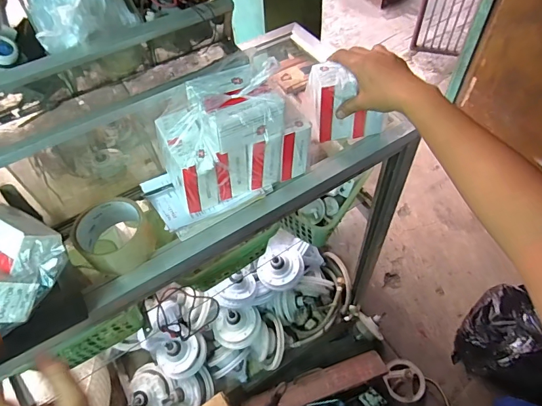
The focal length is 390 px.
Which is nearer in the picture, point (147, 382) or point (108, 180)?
point (108, 180)

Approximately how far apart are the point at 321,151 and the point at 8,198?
0.419 metres

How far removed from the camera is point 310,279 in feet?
4.230

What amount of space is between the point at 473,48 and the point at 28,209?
1.793 m

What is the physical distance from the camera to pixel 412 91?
45.6 cm

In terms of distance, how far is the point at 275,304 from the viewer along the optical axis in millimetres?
1256

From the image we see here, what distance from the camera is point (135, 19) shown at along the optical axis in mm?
438

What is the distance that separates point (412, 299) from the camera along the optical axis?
5.113 ft

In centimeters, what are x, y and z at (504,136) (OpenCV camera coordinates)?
(105.4, -30.1, 167.8)

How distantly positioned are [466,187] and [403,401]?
44.83 inches

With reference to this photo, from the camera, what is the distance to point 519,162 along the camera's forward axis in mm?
377

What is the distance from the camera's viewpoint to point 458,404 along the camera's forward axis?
1292 millimetres

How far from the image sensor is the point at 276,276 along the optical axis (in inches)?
46.58

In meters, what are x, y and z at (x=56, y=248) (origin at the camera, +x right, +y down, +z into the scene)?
(-0.211, 0.045, 0.395)

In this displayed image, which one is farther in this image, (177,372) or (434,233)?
(434,233)

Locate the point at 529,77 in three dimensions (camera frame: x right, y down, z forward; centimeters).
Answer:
(103.7, -50.2, 148.6)

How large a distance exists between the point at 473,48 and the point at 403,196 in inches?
28.19

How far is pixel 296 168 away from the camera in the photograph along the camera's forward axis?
555 millimetres

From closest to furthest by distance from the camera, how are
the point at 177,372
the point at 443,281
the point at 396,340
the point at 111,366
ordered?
the point at 177,372 → the point at 111,366 → the point at 396,340 → the point at 443,281

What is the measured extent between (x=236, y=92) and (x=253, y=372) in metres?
1.039

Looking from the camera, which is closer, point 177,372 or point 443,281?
point 177,372

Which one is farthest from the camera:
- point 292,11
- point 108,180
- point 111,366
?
point 111,366

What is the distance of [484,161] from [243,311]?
36.65 inches
